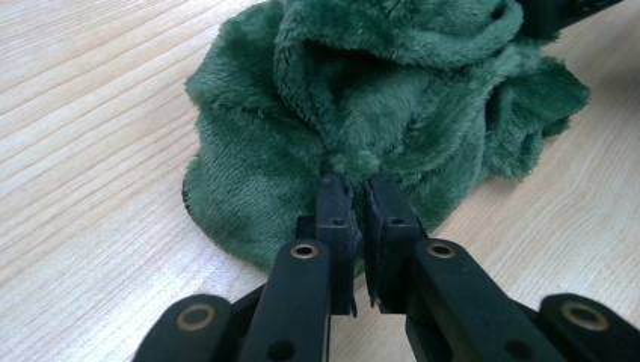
Question: What's the camera's distance to the green plush cloth at (x=378, y=113)?
Answer: 100 millimetres

Question: Hey, which is nearer the camera, the surface at (x=32, y=227) or the surface at (x=515, y=242)?
Answer: the surface at (x=32, y=227)

Question: Between the surface at (x=473, y=118) and the surface at (x=98, y=236), what's closest to the camera?
Answer: the surface at (x=473, y=118)

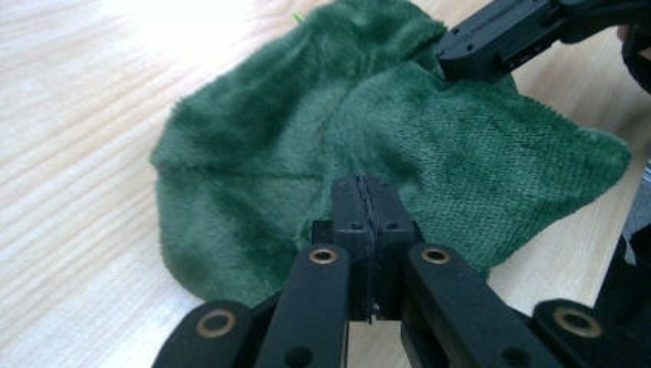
Question: What's the camera's distance to the cloth at (x=307, y=129)?
Answer: 138 millimetres

Question: Hey, which is nearer the camera, the surface at (x=307, y=212) or the surface at (x=145, y=273)?
Answer: the surface at (x=307, y=212)

Question: Between the surface at (x=169, y=207) and the surface at (x=66, y=267), what's closest to the camera?
Answer: the surface at (x=169, y=207)

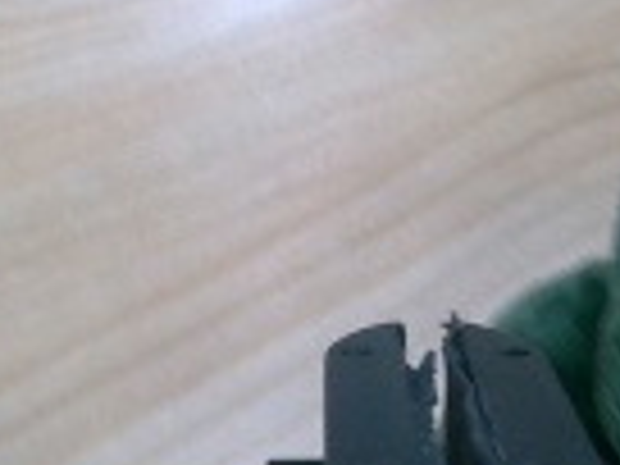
Question: What's the camera's distance to the surface at (x=20, y=325)?
Answer: 207 millimetres

Question: Hey, which is nearer the camera, the surface at (x=453, y=20) or the surface at (x=84, y=253)?
Answer: the surface at (x=84, y=253)

Question: Between the surface at (x=594, y=11) and the surface at (x=389, y=180), what's closest to the camera?
Answer: the surface at (x=389, y=180)

